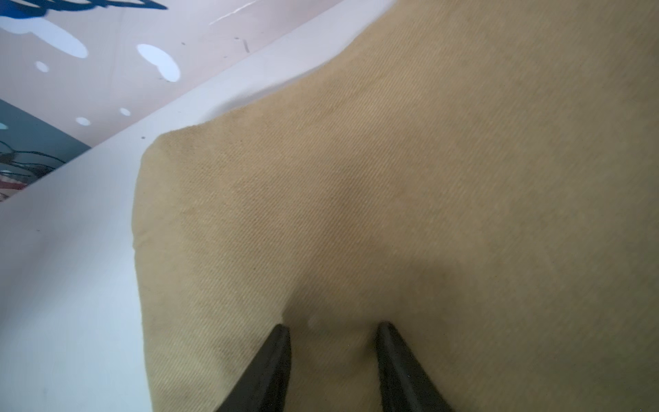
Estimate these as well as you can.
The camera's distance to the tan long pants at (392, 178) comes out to 3.9 inches.
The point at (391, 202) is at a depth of 3.8 inches.
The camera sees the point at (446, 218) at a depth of 3.6 inches.
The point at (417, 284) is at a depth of 3.5 inches.
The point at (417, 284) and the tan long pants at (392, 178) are 1.6 inches apart.
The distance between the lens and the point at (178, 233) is 4.5 inches.
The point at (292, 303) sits 3.7 inches from the camera.
